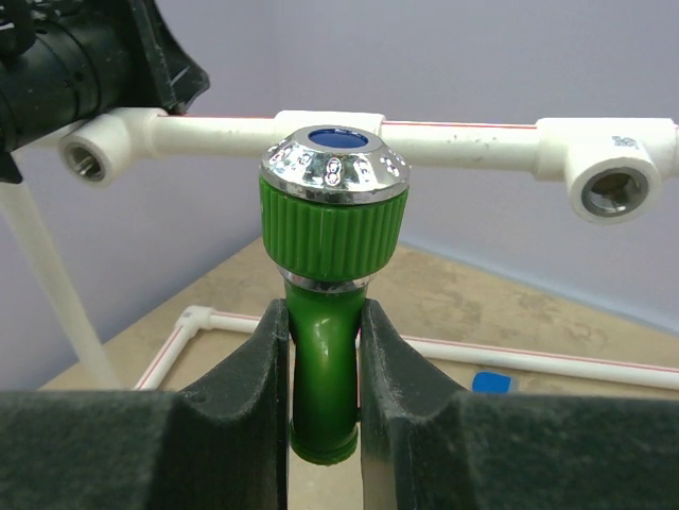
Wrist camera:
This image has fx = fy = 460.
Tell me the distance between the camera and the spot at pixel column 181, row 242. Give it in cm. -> 78.7 cm
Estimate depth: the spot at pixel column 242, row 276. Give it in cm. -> 79.3 cm
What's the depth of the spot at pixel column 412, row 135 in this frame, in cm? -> 25.6 cm
